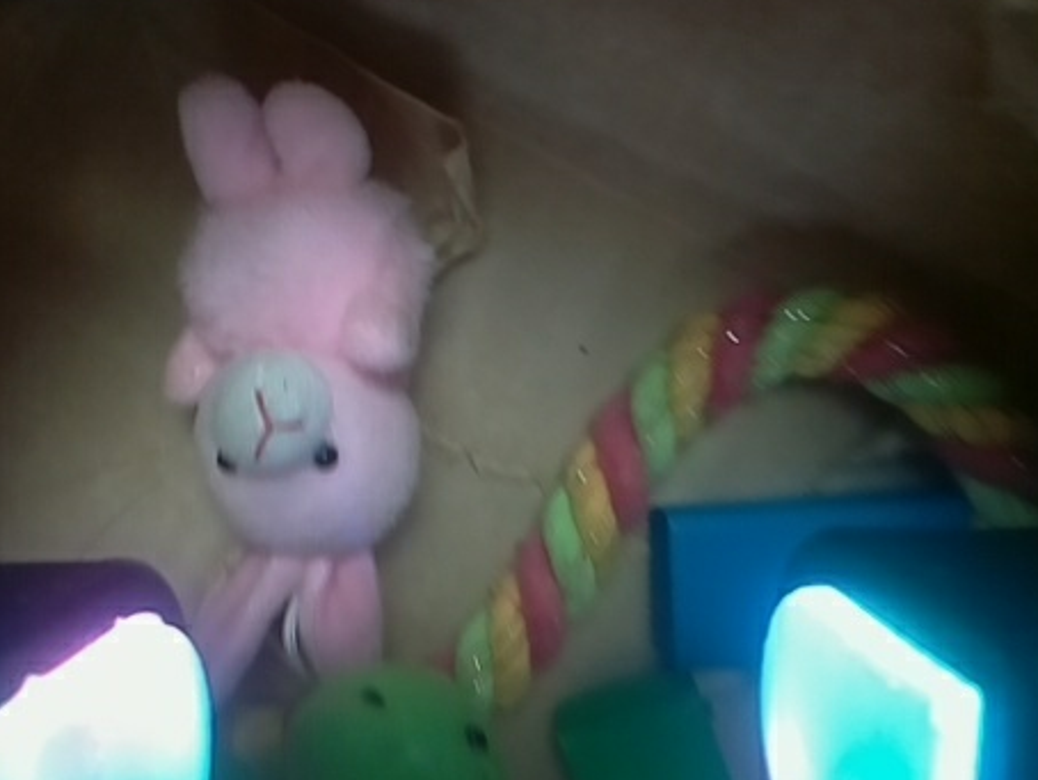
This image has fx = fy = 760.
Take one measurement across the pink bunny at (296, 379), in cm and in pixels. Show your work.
Physical size ≈ 9.4 cm
Opposite edges: (285, 639), (309, 86)
Apparent size = sqrt((309 - 285)^2 + (639 - 86)^2) = 554 px
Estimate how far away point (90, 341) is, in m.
0.15
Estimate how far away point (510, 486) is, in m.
0.15
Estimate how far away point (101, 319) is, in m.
0.15
